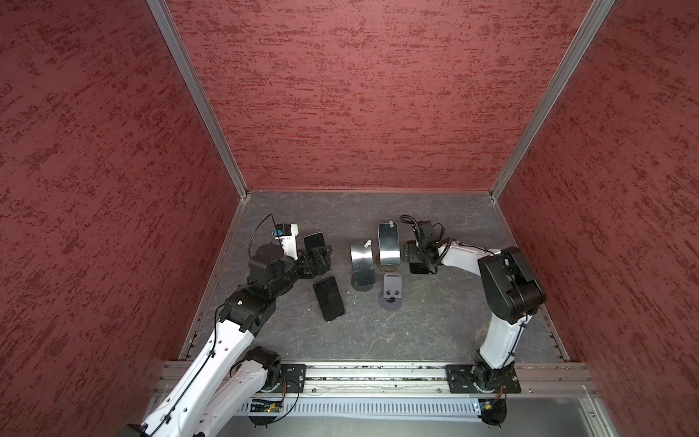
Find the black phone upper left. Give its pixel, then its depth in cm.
(312, 242), 91.2 cm
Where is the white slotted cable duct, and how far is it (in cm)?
(270, 409), 72.8 cm
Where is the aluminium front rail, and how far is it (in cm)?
(320, 377), 77.0 cm
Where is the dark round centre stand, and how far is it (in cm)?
(363, 288), 92.4 cm
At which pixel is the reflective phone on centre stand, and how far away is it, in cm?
(363, 279), 88.5 cm
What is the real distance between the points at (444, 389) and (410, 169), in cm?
81.5
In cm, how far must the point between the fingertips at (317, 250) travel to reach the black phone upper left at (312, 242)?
17.7
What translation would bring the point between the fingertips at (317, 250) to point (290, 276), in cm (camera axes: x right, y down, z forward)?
-4.4, 4.5, -12.8
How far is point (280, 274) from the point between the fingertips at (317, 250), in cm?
18.7
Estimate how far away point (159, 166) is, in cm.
74.4
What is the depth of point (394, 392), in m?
0.741
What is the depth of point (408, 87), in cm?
88.2
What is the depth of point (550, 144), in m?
0.925
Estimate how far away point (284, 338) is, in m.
0.828
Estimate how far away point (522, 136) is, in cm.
102.4
